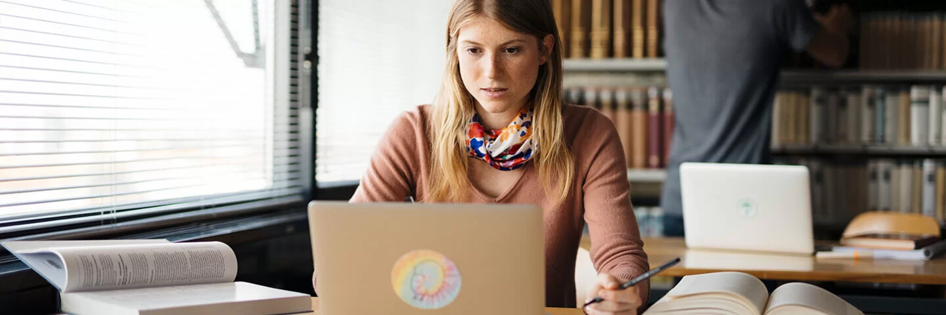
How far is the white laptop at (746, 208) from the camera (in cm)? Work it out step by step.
Opposite edges: (682, 206), (811, 210)
True span ≈ 34.6 cm
Span in the image = √((811 - 682)² + (210 - 206)²) = 129 px
Focal length ≈ 840 px
Distance from the camera = focal length · true span / span in the image = 840 · 34.6 / 129 = 225.3 cm
